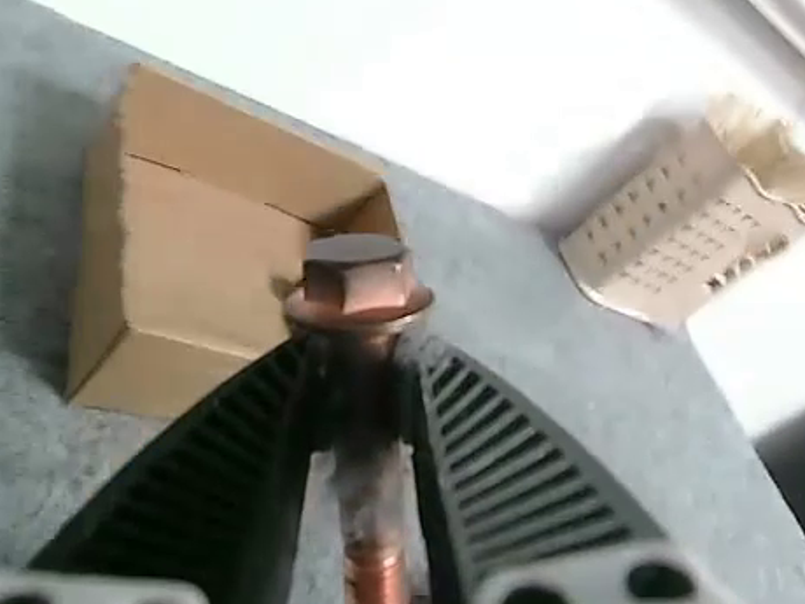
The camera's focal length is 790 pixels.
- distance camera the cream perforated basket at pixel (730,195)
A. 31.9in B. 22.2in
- B
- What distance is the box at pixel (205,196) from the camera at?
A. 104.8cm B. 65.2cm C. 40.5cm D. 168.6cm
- C
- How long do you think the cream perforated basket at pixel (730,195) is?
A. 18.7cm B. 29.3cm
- A
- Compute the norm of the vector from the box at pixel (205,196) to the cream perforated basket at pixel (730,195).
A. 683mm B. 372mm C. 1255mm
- B
